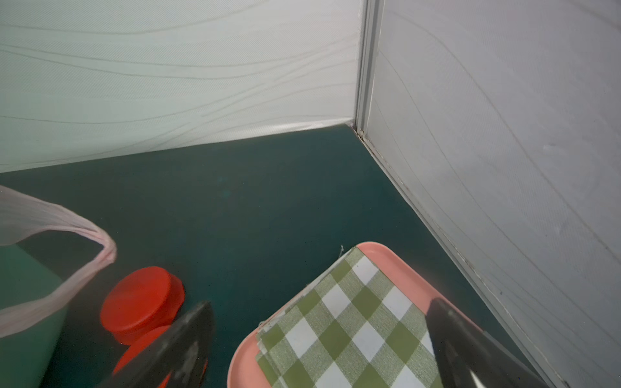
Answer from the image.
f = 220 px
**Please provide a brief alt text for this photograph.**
Checked cloth in a pink tray on a dark green surface

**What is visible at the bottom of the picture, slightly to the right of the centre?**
It is a green and white checked cloth lying in a pink tray.

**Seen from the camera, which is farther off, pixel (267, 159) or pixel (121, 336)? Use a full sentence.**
Measured from the camera, the farther of pixel (267, 159) and pixel (121, 336) is pixel (267, 159).

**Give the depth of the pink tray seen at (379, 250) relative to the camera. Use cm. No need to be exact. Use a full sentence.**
Along the camera's viewing axis, the pink tray seen at (379, 250) is 30 cm out.

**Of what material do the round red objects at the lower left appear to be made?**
They appear to be made of plastic.

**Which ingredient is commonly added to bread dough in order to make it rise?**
Yeast

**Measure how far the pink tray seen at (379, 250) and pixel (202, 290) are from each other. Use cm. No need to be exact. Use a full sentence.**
The direct distance between the pink tray seen at (379, 250) and pixel (202, 290) works out to 23 cm.

